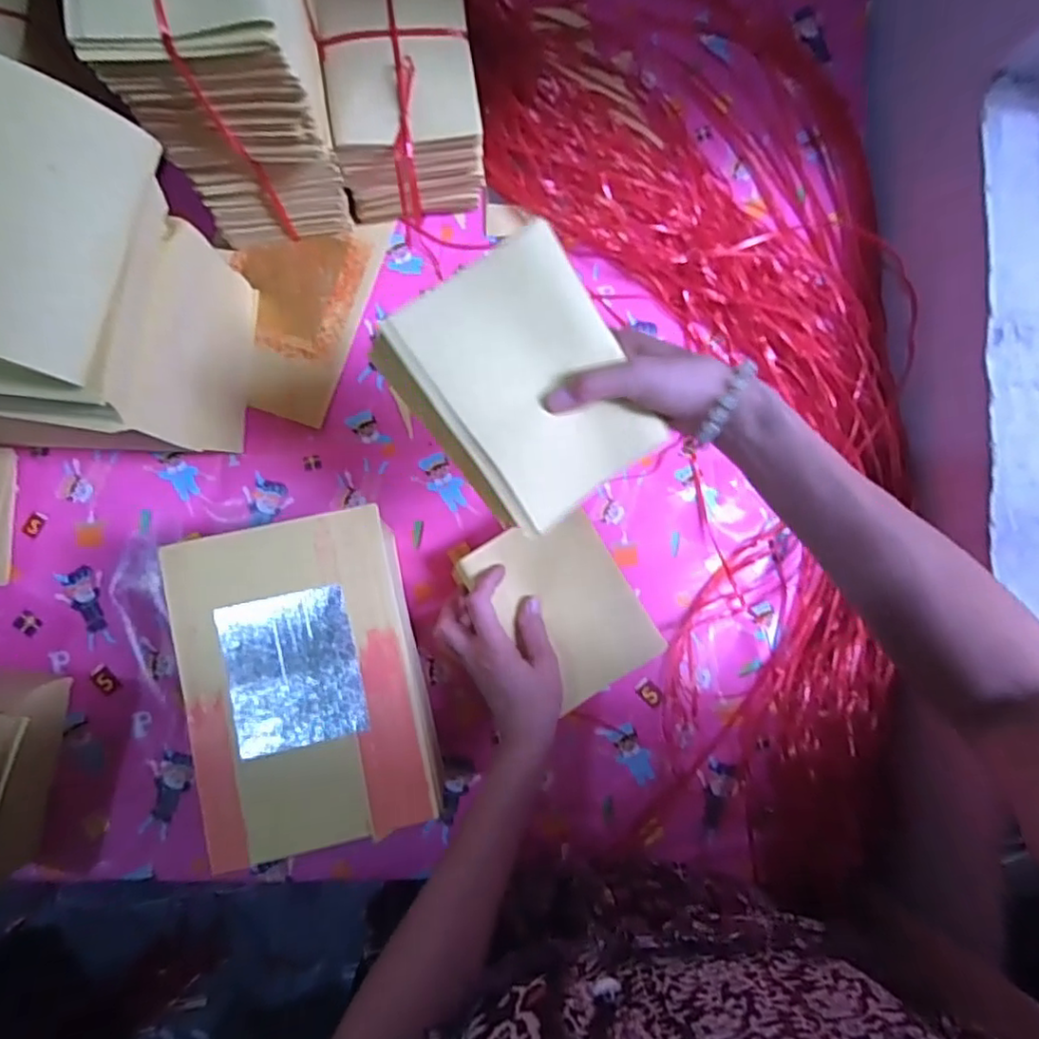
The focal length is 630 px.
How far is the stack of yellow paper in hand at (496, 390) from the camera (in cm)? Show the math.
Edge pixels: (445, 280), (589, 496)
True size ~ 15.9 cm
Size in the image = sqrt((589 - 445)**2 + (496 - 280)**2) = 260 px
Distance from the camera = focal length * true size / size in the image = 630 * 15.9 / 260 = 38.5 cm
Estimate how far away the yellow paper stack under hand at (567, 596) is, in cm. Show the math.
Edge pixels: (512, 527), (611, 686)
True size ~ 15.9 cm
Size in the image = sqrt((611 - 512)**2 + (686 - 527)**2) = 187 px
Distance from the camera = focal length * true size / size in the image = 630 * 15.9 / 187 = 53.6 cm
